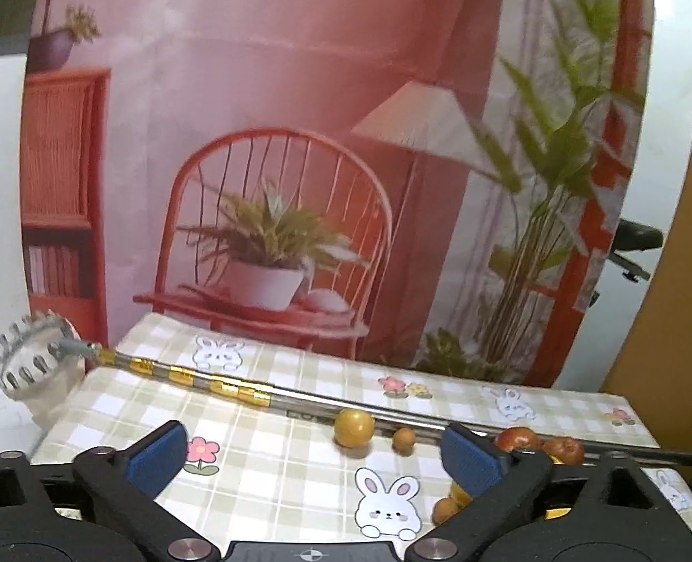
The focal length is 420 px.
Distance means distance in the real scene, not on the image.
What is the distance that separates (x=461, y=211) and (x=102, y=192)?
0.667 meters

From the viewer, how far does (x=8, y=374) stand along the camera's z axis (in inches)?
16.90

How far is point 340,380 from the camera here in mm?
581

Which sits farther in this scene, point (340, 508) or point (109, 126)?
point (109, 126)

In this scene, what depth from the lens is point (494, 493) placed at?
0.074 metres

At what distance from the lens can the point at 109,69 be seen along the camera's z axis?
1.911 ft

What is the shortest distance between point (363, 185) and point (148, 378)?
18.53 inches

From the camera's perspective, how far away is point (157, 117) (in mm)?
632

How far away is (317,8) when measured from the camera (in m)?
0.592

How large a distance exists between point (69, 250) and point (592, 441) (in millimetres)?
985

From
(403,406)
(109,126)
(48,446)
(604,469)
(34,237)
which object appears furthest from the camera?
(34,237)

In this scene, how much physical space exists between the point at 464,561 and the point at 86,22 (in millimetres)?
867

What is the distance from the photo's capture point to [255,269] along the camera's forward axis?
2.486 feet

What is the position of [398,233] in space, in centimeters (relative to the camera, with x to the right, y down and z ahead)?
(9.6, -8.9, 75.8)

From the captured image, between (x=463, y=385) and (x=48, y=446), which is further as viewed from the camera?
(x=463, y=385)

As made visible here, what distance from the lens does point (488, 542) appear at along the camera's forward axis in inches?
2.36

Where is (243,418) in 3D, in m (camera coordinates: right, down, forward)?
(-0.119, 0.160, 0.457)

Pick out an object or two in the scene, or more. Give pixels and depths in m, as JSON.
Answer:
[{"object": "long metal pole", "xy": [231, 388], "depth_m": 0.480}, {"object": "yellow-brown fruit", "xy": [352, 427], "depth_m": 0.439}, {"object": "small brown fruit", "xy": [403, 441], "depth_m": 0.464}]
